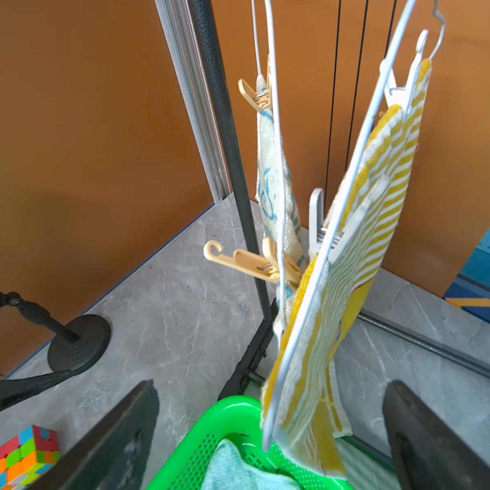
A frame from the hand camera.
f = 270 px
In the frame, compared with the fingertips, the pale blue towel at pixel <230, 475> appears lower.
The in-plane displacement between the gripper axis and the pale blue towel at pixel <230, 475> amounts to 2.2 inches to the left and 13.8 inches down.
